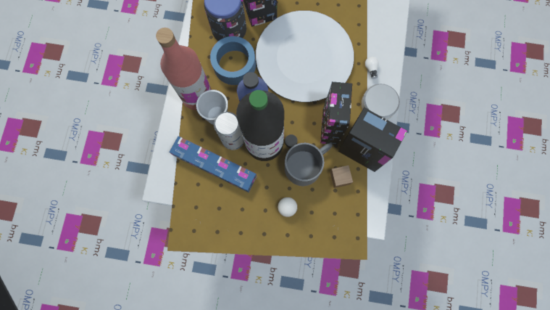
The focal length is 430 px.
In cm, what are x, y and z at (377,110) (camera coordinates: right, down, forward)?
(23.7, -10.2, 99.4)

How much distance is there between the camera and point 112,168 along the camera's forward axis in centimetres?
163.7

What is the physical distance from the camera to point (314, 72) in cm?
104.8

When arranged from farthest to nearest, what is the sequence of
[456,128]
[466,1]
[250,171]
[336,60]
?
[466,1]
[456,128]
[336,60]
[250,171]

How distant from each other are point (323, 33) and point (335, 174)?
0.360 meters

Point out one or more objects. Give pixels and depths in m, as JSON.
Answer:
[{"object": "jar", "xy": [225, 11], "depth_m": 0.939}, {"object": "box", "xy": [372, 140], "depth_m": 0.842}, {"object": "mug", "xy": [305, 163], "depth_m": 1.002}]

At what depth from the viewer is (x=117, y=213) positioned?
63.06 inches

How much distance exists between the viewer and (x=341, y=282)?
154.3 cm

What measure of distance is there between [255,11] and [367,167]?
1.472ft

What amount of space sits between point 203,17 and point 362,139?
53.1cm

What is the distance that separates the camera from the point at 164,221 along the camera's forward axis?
1594mm

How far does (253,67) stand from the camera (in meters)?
1.029

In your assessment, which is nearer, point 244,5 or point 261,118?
point 261,118

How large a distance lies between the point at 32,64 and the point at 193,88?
1160 mm

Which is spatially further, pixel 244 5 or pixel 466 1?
pixel 466 1

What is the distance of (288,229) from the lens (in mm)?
975

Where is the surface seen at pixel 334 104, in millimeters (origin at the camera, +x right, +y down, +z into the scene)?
(117, -100, 845)

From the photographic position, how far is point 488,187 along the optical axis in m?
1.608
